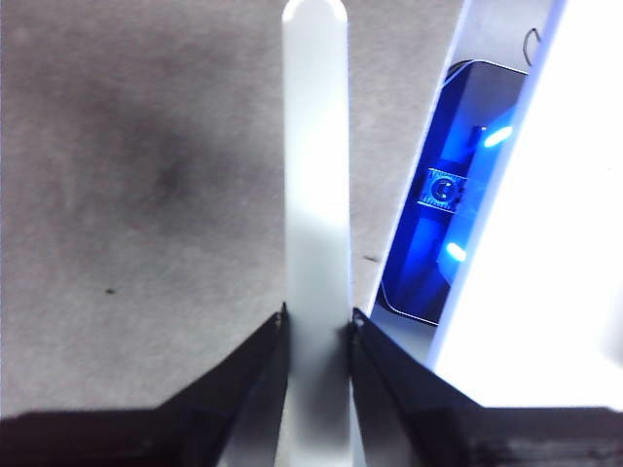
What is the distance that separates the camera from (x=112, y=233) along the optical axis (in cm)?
26.7

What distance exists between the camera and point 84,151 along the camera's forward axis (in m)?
0.262

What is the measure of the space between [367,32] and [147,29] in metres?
0.126

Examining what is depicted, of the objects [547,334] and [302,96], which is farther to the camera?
[547,334]

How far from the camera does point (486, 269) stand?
26.2cm

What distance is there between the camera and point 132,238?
26.7cm

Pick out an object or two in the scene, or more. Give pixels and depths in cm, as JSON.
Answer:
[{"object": "blue-lit dark panel", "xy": [448, 195], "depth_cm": 91.2}, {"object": "handle", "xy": [315, 195], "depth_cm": 11.6}]

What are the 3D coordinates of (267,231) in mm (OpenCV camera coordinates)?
(-31, -2, 264)

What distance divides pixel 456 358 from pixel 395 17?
0.202m

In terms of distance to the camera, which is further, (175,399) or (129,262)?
(129,262)

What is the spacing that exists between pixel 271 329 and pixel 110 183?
194mm

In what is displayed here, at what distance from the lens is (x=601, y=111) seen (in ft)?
0.818

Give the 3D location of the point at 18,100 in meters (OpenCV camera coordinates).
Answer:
(-0.176, -0.079, 0.260)

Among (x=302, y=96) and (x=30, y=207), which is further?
(x=30, y=207)

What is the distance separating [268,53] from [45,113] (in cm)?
13.6

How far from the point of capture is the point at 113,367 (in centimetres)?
27.5

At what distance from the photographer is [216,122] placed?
25.8 centimetres

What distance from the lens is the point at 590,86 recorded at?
9.76 inches
